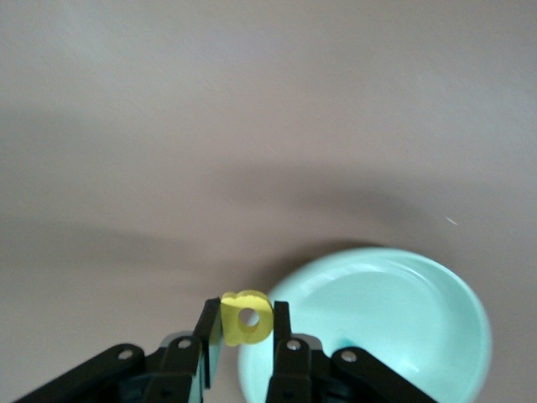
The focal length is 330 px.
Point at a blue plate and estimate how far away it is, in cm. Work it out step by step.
Location: (390, 302)
Endpoints: (296, 272), (490, 353)
Span in the image = √((490 − 296)² + (353 − 272)²) = 210 px
True span ≈ 17.1 cm
Distance = focal length × true span ÷ span in the image = 330 × 17.1 ÷ 210 = 26.9 cm
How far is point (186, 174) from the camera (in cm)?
23.9
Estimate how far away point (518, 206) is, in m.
0.26
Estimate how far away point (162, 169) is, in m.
0.24
